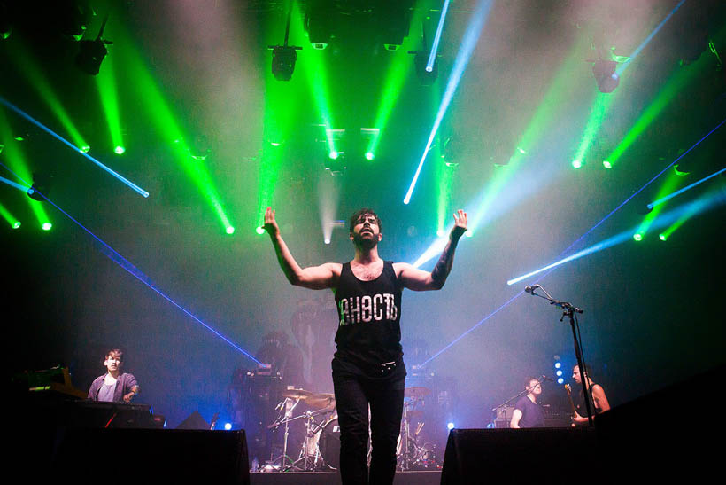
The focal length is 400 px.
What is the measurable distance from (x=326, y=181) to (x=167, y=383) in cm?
665

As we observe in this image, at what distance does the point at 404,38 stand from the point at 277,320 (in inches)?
312

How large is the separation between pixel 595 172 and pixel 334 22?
7.35 metres

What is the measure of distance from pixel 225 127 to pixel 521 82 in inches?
242

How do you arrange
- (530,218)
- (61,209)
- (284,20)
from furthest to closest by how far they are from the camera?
(530,218) > (61,209) > (284,20)

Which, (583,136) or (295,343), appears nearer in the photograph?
(583,136)

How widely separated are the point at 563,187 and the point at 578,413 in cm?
591

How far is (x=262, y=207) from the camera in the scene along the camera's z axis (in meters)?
11.1

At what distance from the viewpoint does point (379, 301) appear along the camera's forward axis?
9.35ft

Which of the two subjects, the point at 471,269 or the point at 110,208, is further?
the point at 471,269

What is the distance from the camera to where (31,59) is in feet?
22.6

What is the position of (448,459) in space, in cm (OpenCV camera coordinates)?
(52, 133, 243)

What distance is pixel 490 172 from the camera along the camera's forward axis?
9844 mm

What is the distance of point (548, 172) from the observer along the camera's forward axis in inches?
393

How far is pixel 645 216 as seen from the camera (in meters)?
9.73

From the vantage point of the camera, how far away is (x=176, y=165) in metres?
9.70

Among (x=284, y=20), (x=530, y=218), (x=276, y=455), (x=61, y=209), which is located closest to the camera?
(x=284, y=20)

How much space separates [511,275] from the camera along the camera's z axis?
12133 mm

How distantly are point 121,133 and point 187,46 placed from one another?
2975 millimetres

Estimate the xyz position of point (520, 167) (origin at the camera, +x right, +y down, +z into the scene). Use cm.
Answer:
(389, -186, 978)

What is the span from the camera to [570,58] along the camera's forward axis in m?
6.90

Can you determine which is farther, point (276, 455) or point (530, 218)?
point (530, 218)

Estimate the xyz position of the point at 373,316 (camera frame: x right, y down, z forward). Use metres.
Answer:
(0.07, 0.53, 2.81)
